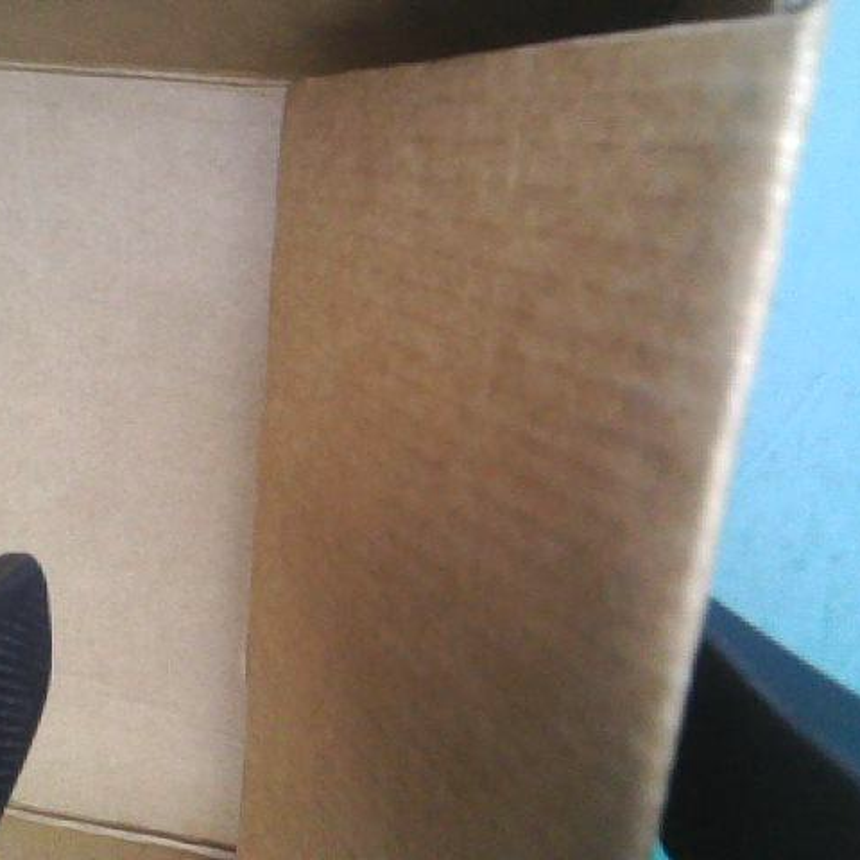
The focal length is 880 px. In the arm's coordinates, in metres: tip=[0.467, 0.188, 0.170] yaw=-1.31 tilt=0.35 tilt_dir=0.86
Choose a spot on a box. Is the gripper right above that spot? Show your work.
Box: pixel (27, 237)
Going straight down, the gripper lands at: (398, 504)
Gap right in the image ≈ -0.088 m
Gap up in the image ≈ 0.060 m
Image right, in the arm's axes = (cos(yaw), sin(yaw)) = (cos(-1.31), sin(-1.31)) = (0.258, -0.966)
Image up, in the arm's axes = (-sin(yaw), cos(yaw)) = (0.966, 0.258)
Move = gap right * image right + gap up * image up = -0.088 * (0.258, -0.966) + 0.060 * (0.966, 0.258) = (0.035, 0.100) m
New position = tip + move = (0.467, 0.188) + (0.035, 0.100) = (0.502, 0.288) m
Distance to move = sqrt(0.035^2 + 0.100^2) = 0.106 m
Lined up (within 0.02 m)? 0.106 >= 0.02, so no
